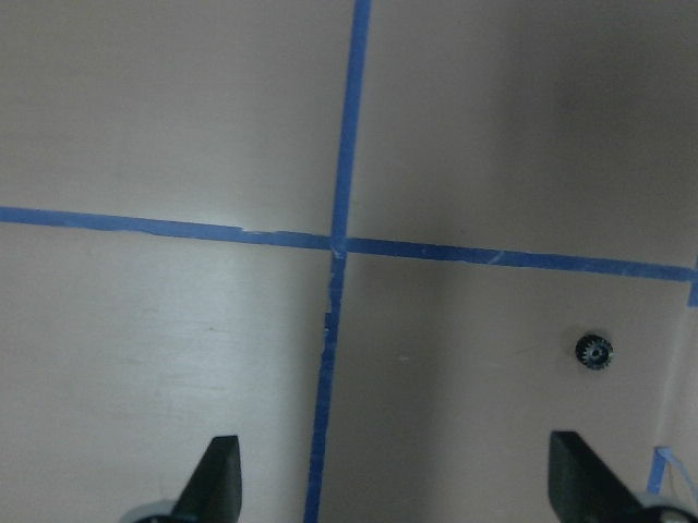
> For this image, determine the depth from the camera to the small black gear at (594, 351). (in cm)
It's about 33.7 cm away.
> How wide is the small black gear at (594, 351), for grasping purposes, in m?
My estimate is 0.024 m.
